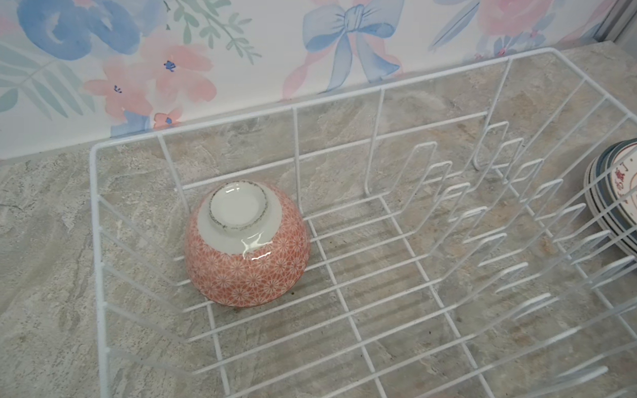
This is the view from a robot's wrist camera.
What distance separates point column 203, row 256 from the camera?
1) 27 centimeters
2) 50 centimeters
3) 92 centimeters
1
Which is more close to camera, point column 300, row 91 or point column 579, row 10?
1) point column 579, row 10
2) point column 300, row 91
2
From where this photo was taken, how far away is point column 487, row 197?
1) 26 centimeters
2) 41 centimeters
2
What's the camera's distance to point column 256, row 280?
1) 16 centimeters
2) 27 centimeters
2
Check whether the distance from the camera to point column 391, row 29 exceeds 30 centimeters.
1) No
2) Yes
2
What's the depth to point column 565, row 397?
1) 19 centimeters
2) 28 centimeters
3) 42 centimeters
2
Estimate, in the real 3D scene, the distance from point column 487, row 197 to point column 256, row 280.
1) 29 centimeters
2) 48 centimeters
1
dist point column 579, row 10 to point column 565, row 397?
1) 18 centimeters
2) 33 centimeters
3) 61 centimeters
3
